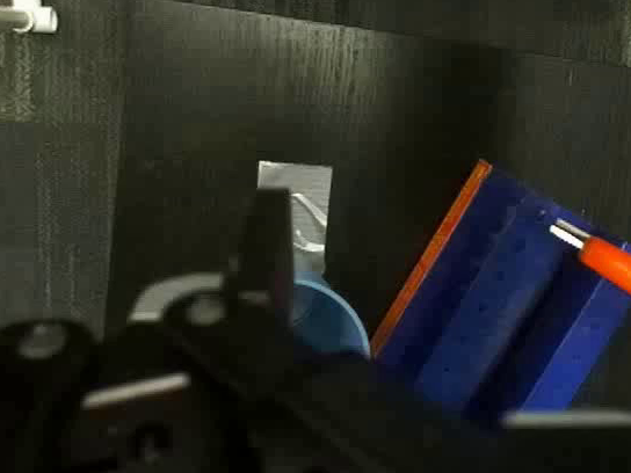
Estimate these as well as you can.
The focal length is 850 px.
(1) Is the separation between point (x=276, y=267) and the camera under 0.18 meters? Return a boolean.
Solution: true
(2) Which of the dark blue slatted rack seen at (x=486, y=315) and point (x=364, y=94) is at the greater distance from the camera?
Solution: point (x=364, y=94)
(3) Which one is less deep in the scene, point (x=310, y=384) or the cup seen at (x=331, y=321)?
Solution: point (x=310, y=384)
